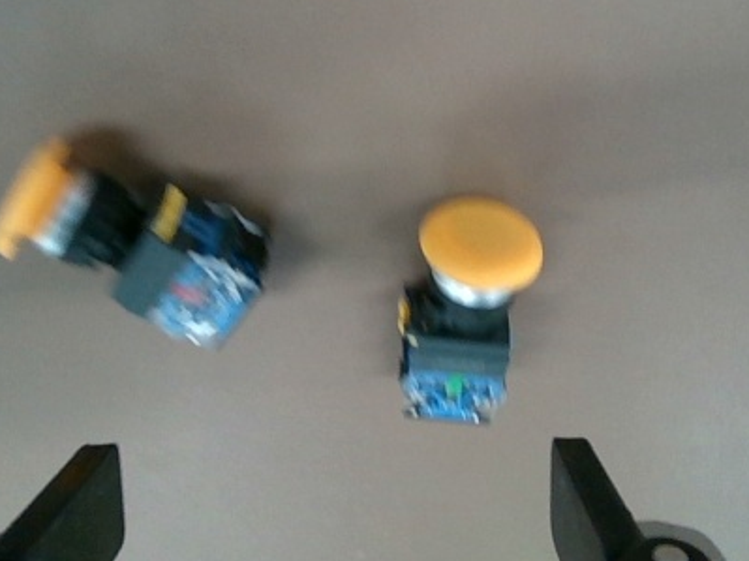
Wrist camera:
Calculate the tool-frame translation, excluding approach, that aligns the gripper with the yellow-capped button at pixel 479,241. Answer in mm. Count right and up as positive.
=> 39, 39
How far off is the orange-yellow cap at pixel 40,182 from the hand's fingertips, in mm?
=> 121
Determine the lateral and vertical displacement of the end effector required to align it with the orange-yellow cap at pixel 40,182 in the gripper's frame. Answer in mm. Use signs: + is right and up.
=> -92, 58
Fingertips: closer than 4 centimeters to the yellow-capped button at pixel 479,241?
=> No.
